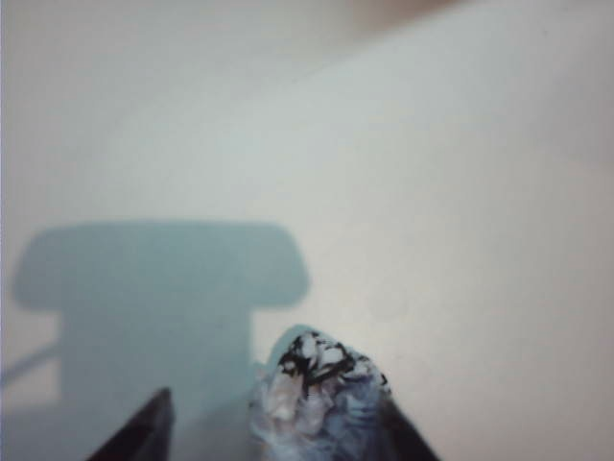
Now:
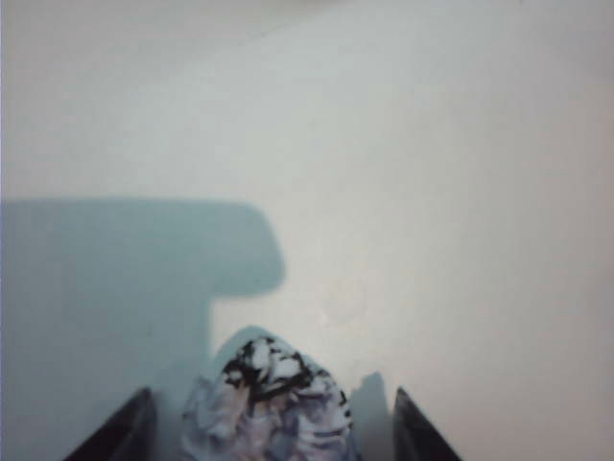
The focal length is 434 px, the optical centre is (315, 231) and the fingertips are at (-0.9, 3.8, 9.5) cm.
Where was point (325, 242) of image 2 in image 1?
[366, 253]
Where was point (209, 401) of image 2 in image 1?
[270, 390]
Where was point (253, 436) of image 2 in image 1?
[310, 416]
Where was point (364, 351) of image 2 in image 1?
[406, 346]
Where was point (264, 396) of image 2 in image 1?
[315, 380]
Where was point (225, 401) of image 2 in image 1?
[284, 388]
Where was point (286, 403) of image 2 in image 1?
[335, 387]
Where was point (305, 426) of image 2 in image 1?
[353, 404]
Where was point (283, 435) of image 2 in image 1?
[335, 414]
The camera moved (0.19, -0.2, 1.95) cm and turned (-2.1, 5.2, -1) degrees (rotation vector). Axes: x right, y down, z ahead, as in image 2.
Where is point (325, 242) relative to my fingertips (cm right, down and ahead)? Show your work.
Same point in image 1: (366, 253)
Lens distortion: small
Without the rotation = (366, 253) rotated by (2.1, -5.2, 1) degrees = (326, 238)
Shift in y = 238 - 242 = -4 px, too small to triangulate
Estimated depth ≈ 12.1 cm
Right of the camera = (x - centre x) × depth / focal length = (325 - 315) × 12.1 / 434 = 0.3 cm
Down from the camera = (y - centre y) × depth / focal length = (242 - 231) × 12.1 / 434 = 0.3 cm
Offset = (right, down, depth) - fingertips = (0.3, 0.3, 12.1) - (-0.9, 3.8, 9.5) = (1.2, -3.5, 2.6) cm
Is that point where the fingertips would close? no
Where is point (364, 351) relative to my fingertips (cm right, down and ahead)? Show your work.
Same point in image 1: (406, 346)
Lens distortion: small
Without the rotation = (406, 346) rotated by (2.1, -5.2, 1) degrees = (363, 329)
Shift in y = 329 - 351 = -22 px
Pixels from centre = 329 - 231 = 98 px
Depth = (focal length × move down - pixels from centre × move ahead) / shift = (434 × (-0.2) - 98 × 1.95) / (-22) = (-86.8 - 191.1) / (-22) = -277.9 / (-22) = 12.6 cm
Right of the camera = (x - centre x) × depth / focal length = (364 - 315) × 12.6 / 434 = 1.4 cm
Down from the camera = (y - centre y) × depth / focal length = (351 - 231) × 12.6 / 434 = 3.5 cm
Offset = (right, down, depth) - fingertips = (1.4, 3.5, 12.6) - (-0.9, 3.8, 9.5) = (2.3, -0.3, 3.1) cm
Is that point where the fingertips would close? no
